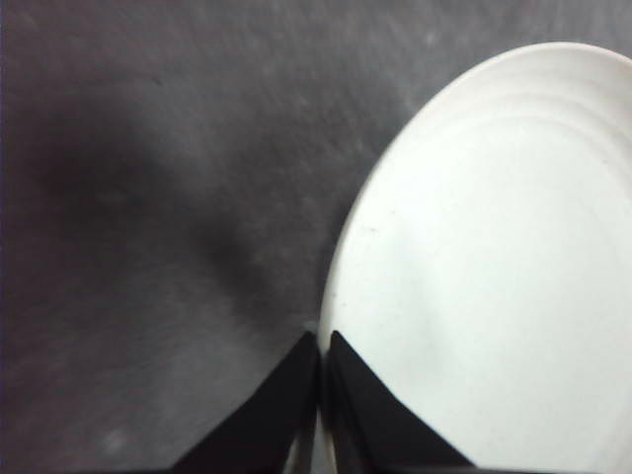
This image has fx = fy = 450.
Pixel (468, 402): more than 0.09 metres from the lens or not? Yes
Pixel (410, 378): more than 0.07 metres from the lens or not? Yes
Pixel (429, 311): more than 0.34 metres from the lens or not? No
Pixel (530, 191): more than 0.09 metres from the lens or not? Yes
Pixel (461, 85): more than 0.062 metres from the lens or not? Yes
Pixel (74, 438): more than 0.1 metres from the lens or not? Yes
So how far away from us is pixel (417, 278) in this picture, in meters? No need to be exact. 0.16 metres
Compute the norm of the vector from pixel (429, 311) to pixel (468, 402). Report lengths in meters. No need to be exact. 0.04 metres
